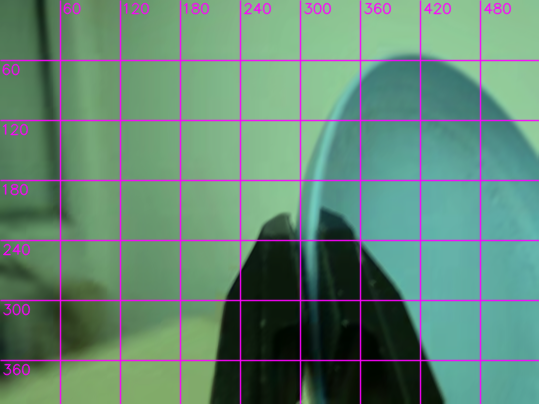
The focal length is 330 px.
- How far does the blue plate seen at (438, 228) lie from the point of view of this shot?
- Its depth is about 156 mm.
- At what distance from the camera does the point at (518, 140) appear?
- Looks like 177 mm.
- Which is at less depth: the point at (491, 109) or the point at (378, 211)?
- the point at (378, 211)
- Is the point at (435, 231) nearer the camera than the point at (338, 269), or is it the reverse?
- It looks like the point at (338, 269) is nearer.
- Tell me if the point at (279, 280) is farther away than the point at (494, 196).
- no
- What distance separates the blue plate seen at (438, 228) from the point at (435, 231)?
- Straight line: 3 mm.
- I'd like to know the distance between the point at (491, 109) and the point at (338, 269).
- Looks like 158 mm.
